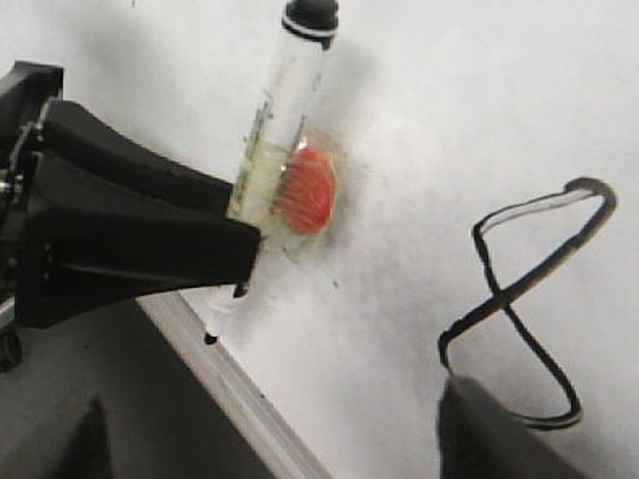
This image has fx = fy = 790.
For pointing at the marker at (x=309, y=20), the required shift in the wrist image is up.
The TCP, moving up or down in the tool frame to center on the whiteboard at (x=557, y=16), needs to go 1.9 in up.
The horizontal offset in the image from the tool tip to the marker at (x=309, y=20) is 0.5 in to the right.
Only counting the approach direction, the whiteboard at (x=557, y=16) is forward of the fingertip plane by 4.4 in.
